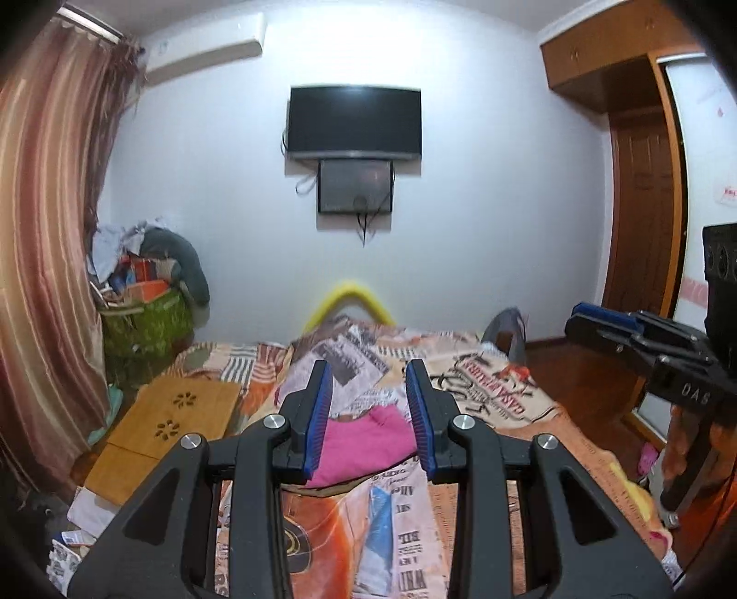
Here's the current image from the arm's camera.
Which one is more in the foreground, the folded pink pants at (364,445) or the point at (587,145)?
I'd say the folded pink pants at (364,445).
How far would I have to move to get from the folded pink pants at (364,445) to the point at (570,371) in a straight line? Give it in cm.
roughly 186.7 cm
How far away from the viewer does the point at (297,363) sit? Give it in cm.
The camera is 82.9 cm from the point at (297,363).
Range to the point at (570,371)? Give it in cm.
I'd estimate 163.9 cm.
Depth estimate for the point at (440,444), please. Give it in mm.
The camera is 72 mm from the point at (440,444).
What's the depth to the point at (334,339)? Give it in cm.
87.9 cm.
